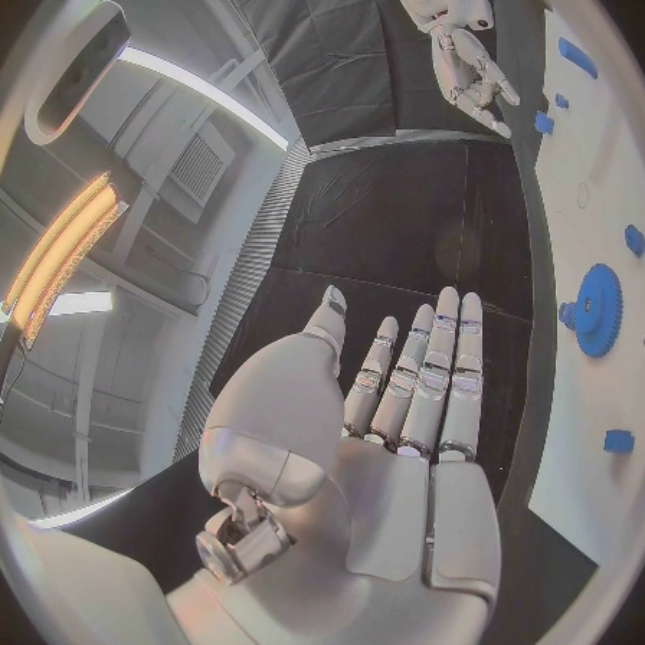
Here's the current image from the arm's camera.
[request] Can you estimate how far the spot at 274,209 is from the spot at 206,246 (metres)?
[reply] 0.9
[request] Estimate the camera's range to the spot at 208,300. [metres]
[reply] 1.5
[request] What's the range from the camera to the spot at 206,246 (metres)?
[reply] 1.7
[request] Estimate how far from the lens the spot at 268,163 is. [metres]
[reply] 1.6
